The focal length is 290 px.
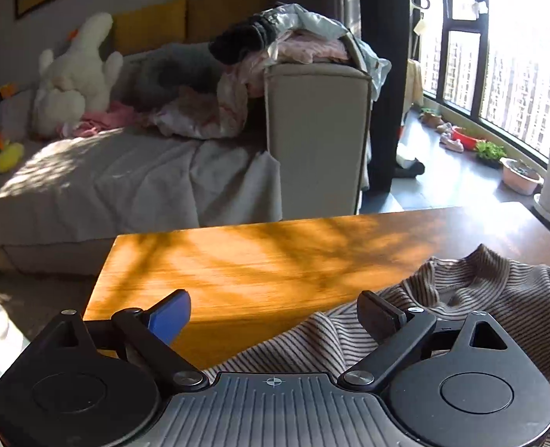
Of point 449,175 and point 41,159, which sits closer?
point 41,159

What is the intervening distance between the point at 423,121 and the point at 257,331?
3.142 meters

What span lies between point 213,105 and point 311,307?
28.85 inches

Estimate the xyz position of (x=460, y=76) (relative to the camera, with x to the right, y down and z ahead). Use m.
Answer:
(2.001, -1.577, 2.370)

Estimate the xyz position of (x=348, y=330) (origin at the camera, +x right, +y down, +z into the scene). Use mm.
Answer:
(52, 75, 191)

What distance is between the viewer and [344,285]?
0.252 m

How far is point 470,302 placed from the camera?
0.181 meters

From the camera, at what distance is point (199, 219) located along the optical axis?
2.401 feet

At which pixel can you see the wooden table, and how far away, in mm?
(272, 254), 287 mm

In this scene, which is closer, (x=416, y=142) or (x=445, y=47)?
(x=416, y=142)

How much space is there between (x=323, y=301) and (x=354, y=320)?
4.3 centimetres

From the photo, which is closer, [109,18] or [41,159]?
[41,159]

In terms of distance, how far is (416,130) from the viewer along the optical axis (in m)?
2.429

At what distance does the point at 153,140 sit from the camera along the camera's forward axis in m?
0.785

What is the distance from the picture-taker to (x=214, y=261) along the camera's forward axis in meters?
0.280

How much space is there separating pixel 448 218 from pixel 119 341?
0.375 meters

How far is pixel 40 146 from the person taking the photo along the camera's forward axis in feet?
3.006

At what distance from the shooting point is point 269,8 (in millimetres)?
1085
